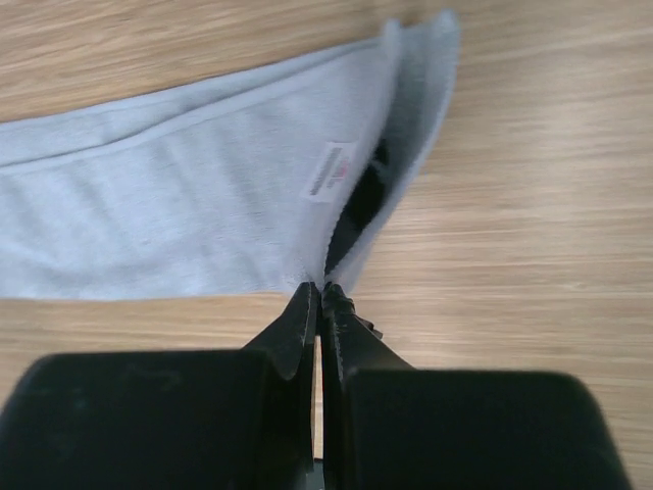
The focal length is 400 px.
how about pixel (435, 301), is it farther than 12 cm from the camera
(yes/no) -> Yes
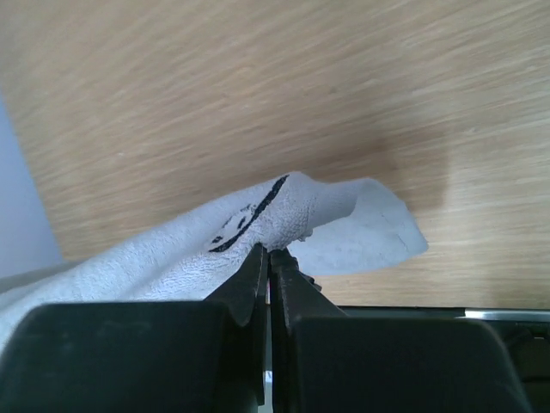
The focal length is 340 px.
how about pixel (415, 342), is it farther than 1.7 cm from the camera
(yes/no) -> Yes
